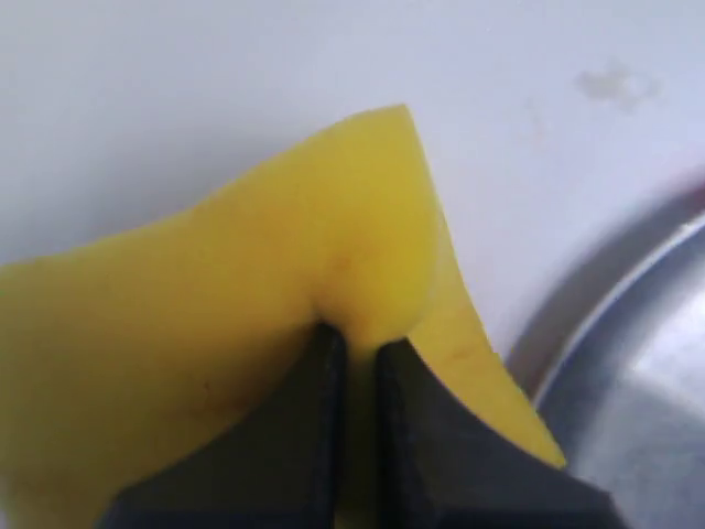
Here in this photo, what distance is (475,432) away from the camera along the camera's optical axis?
0.245 ft

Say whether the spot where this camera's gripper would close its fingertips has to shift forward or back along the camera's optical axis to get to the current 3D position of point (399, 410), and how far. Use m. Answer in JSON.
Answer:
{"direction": "back", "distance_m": 0.039}

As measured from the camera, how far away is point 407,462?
0.066m

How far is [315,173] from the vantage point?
132 millimetres

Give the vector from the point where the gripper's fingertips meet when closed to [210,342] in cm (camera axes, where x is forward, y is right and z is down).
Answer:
(0.7, -3.5, -1.0)

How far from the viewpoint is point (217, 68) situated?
0.179 meters

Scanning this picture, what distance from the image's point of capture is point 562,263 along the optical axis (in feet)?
0.576

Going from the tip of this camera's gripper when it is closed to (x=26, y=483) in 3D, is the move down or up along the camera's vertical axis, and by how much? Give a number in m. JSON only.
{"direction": "down", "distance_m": 0.024}

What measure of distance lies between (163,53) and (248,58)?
2.8 cm

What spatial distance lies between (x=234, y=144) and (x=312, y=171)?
59 mm

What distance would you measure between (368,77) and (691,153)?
0.339 feet

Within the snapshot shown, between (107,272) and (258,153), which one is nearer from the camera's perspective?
(107,272)

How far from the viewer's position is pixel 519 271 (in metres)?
0.179

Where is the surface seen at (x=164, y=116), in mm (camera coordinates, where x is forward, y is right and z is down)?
(182, -62, -42)

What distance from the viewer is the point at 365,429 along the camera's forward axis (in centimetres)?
11.0

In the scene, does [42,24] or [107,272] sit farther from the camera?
[42,24]

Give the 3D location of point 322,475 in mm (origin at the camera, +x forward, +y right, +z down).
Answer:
(61, -3, 26)

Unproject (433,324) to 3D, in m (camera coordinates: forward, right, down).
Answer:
(0.136, 0.021, 0.021)

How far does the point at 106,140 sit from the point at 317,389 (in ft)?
0.446

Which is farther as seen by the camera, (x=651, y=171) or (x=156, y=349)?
(x=651, y=171)

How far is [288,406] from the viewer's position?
8.2 centimetres

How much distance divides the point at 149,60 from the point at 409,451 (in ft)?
0.523

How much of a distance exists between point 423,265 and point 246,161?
0.080 metres

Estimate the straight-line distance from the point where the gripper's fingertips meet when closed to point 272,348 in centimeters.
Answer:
2.3

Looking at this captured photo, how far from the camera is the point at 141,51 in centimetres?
18.0
